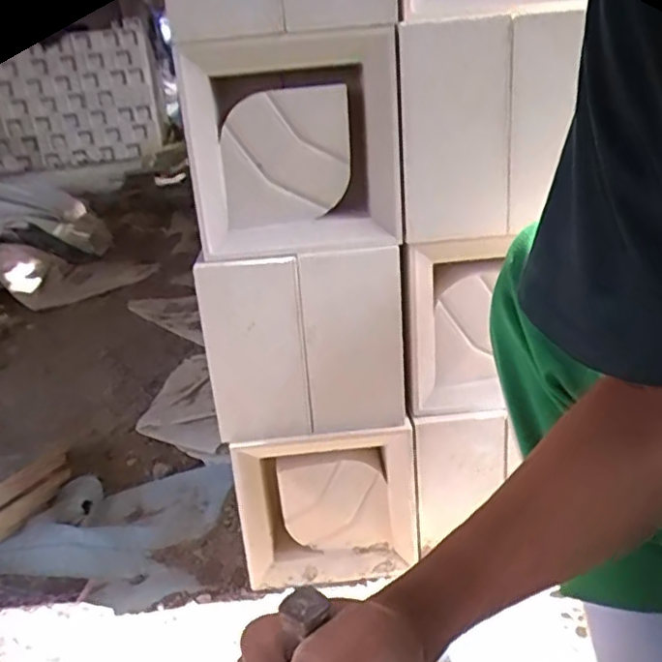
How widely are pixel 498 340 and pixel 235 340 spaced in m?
0.260

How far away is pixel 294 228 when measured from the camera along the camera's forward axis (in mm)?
646

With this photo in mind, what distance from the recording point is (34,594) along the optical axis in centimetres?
75.0

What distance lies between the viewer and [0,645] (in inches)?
26.10

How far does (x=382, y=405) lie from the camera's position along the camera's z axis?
69.6cm

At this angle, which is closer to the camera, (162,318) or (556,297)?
(556,297)

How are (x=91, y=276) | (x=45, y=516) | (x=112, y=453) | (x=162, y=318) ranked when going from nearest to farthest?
1. (x=45, y=516)
2. (x=112, y=453)
3. (x=162, y=318)
4. (x=91, y=276)

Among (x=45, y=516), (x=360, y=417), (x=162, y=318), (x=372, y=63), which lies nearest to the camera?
(x=372, y=63)

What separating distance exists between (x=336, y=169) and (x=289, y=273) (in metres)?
0.115

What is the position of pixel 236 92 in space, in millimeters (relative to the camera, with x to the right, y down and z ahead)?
(-95, -240, 642)

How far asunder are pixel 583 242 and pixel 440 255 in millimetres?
317

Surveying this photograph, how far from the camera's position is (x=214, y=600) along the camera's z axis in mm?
759

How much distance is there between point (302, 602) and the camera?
0.863 ft

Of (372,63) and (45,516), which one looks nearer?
(372,63)

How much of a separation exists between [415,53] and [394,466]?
1.429 feet

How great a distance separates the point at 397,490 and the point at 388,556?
0.091 m

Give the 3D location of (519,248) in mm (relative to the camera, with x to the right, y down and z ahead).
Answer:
(158, -69, 535)

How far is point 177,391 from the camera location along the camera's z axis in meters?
1.344

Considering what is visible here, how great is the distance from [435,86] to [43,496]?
0.775 metres

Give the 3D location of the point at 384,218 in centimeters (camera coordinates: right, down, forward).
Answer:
(5.4, -11.3, 63.7)

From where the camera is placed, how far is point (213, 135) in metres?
0.624

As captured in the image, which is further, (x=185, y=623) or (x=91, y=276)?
(x=91, y=276)

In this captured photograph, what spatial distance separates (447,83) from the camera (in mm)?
596
